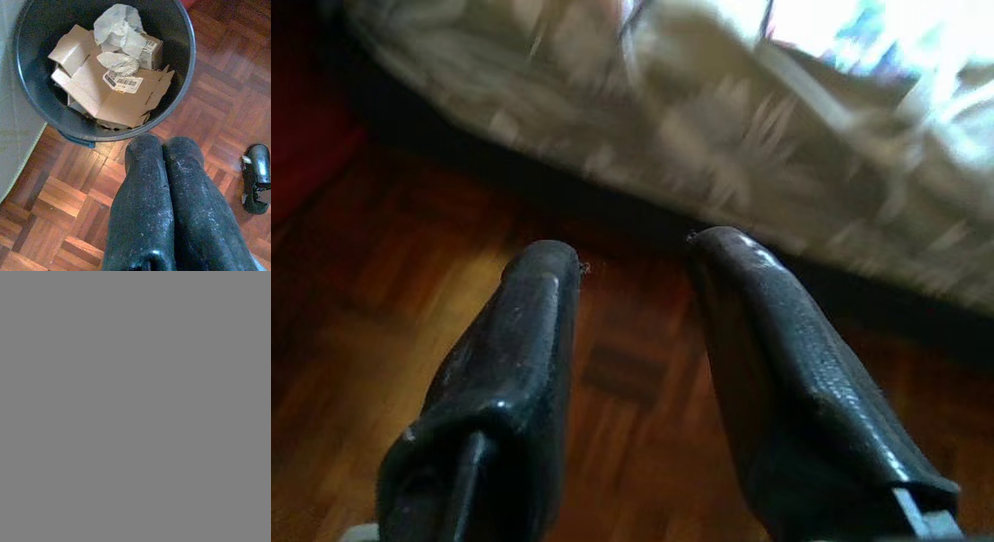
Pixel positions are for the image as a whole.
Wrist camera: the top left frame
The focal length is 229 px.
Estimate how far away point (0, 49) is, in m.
0.37
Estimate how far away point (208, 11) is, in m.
0.67
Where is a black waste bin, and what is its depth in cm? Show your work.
Position in the image: (185, 62)
Endpoints: (17, 73), (193, 73)
Size in pixels = 193 − 17 = 176 px
Real size ≈ 29.2 cm
Depth = focal length × real size ÷ size in pixels = 229 × 29.2 ÷ 176 = 38.0 cm
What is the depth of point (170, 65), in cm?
48.4
